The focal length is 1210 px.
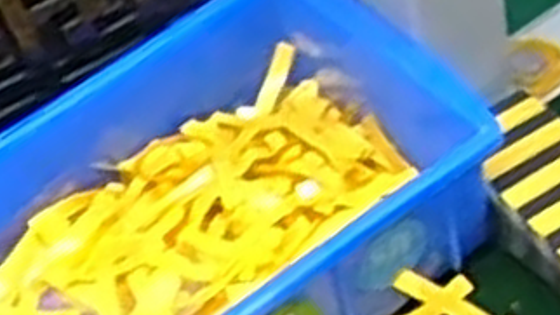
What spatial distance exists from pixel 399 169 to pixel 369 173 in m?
0.02

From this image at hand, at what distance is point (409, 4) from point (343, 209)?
7.6cm

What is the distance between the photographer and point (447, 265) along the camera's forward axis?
16.98 inches

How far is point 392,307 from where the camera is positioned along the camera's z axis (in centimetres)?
41.9

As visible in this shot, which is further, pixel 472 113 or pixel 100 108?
pixel 100 108

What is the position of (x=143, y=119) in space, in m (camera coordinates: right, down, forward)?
(-0.053, -0.015, 0.478)

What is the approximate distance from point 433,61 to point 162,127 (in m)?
0.12

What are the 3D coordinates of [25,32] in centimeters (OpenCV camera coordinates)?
(-8.8, -4.3, 43.4)

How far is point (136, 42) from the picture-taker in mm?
467

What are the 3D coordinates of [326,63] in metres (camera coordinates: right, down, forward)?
(0.019, -0.038, 0.490)

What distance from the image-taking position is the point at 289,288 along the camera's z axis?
39.0 centimetres

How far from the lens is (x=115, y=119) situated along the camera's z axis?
47.1cm

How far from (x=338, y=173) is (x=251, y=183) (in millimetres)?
32

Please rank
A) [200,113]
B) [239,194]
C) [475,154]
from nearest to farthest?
[475,154], [239,194], [200,113]

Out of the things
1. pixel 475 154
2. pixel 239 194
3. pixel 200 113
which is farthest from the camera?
pixel 200 113

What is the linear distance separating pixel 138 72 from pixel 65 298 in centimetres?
9.2

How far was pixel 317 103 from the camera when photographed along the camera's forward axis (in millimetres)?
487

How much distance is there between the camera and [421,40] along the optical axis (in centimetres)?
42.9

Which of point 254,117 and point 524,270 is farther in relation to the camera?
point 254,117

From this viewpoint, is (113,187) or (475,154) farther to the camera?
(113,187)

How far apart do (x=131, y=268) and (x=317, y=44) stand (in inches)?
4.73

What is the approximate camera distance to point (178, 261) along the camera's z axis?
43.0cm

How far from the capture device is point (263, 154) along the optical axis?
18.22 inches
